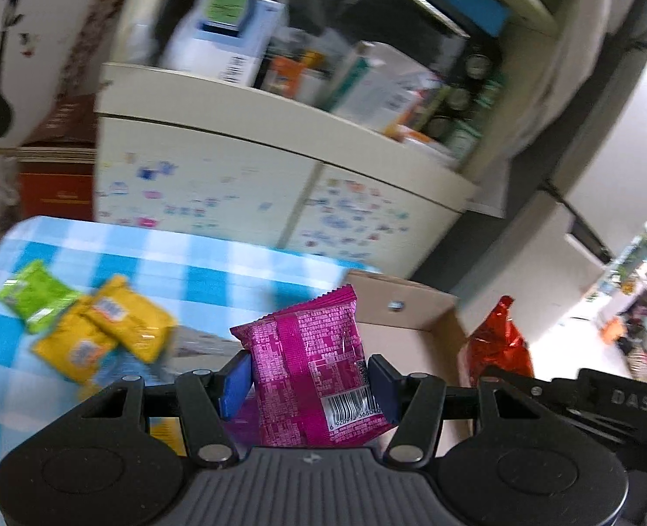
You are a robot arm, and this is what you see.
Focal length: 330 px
(1) Is point (234, 44) nearer the camera than point (383, 156) is?
Options: Yes | No
Solution: Yes
(2) Which one is closer up, point (440, 249) or point (155, 350)?
Options: point (155, 350) | point (440, 249)
Solution: point (155, 350)
(3) How far is point (546, 291) from me, looking through this camera?
Options: 23.3 inches | 43.8 inches
Solution: 23.3 inches
(4) Relative to the camera, is point (170, 179) nearer than point (152, 37)?
Options: Yes | No
Solution: No
(5) Between point (152, 37) and point (170, 179), what's the distance?
Options: 0.7 inches | 6.8 inches | 1.5 inches | 3.2 inches
Solution: 6.8 inches
